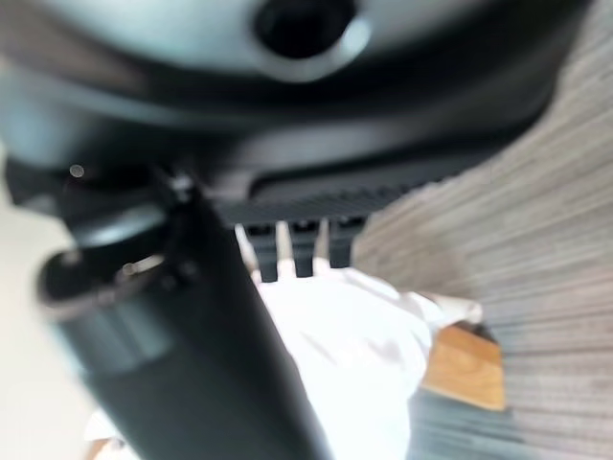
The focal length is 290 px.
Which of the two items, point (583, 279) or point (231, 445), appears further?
point (583, 279)

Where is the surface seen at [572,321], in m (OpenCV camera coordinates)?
(0.539, 0.165, 0.582)

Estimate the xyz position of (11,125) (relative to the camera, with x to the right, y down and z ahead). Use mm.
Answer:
(-43, -17, 42)

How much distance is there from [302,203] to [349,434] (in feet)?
1.536

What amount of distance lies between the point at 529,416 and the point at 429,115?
0.802 m

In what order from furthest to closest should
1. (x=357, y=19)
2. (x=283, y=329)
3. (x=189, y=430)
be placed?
(x=283, y=329) > (x=189, y=430) > (x=357, y=19)

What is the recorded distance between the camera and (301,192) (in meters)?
0.057

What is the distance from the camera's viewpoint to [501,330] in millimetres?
687

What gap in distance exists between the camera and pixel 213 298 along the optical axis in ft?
0.191

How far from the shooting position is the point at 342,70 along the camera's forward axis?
4.2 centimetres

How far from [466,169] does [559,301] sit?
29.85 inches

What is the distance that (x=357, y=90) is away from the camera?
4.4 centimetres

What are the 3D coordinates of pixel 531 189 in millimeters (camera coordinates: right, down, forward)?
(563, -126, 723)

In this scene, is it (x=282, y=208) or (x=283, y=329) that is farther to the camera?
(x=283, y=329)

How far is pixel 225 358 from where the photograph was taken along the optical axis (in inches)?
2.33

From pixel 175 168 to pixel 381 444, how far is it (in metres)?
0.512

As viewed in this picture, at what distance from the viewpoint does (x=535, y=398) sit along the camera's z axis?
595mm

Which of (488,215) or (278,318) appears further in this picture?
(488,215)

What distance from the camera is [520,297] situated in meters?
0.673

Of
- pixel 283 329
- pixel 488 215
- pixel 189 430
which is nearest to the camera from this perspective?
pixel 189 430

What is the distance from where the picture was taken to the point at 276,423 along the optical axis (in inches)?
2.58

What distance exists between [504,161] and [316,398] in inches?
31.65
